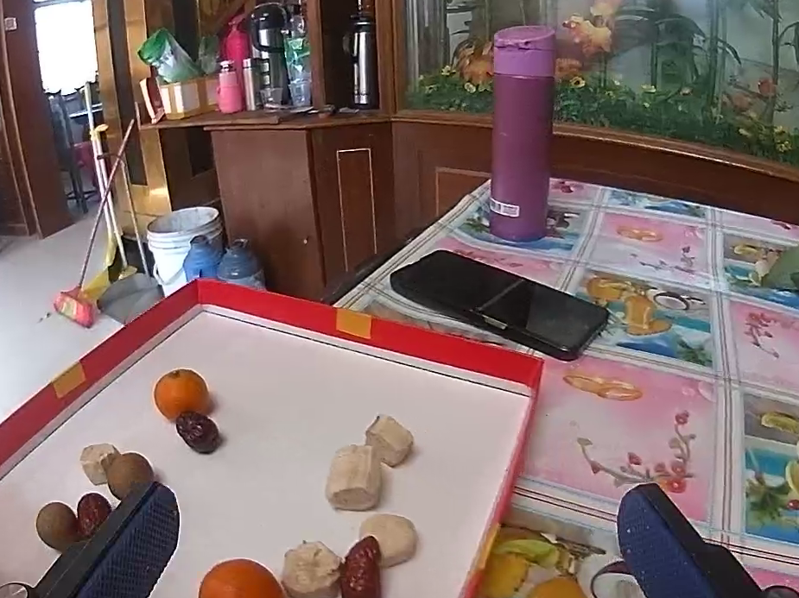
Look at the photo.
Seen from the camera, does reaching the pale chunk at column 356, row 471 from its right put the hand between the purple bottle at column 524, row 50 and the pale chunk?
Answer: yes
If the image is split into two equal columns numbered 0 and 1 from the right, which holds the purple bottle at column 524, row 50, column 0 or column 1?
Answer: column 0
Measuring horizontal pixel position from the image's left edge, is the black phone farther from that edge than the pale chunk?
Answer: yes
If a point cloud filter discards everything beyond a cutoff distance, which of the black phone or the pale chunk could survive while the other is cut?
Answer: the pale chunk
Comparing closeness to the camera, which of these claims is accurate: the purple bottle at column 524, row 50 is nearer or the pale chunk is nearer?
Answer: the pale chunk is nearer
